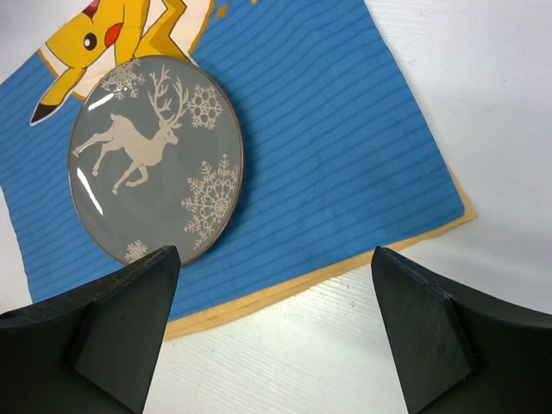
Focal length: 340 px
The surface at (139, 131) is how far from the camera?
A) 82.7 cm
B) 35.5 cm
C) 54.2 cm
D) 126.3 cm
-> B)
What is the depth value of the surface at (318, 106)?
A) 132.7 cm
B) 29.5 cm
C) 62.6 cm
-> B)
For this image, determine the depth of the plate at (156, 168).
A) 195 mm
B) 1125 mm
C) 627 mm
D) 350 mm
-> D)
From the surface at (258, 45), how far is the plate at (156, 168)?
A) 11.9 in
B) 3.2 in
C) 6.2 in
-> C)
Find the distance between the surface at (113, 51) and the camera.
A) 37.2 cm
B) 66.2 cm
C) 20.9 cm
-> A)
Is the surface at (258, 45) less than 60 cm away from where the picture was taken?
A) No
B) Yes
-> B)
